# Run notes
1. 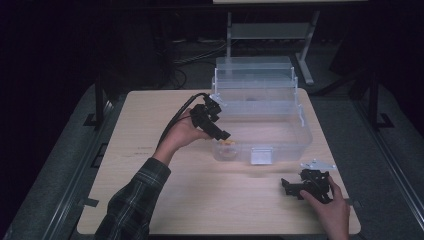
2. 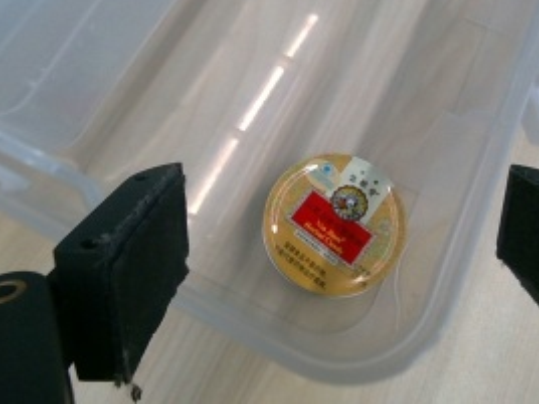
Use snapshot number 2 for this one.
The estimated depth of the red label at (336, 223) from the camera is 212 millimetres.
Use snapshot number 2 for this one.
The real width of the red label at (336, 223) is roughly 15 millimetres.
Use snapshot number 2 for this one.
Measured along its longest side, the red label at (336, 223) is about 37 millimetres.
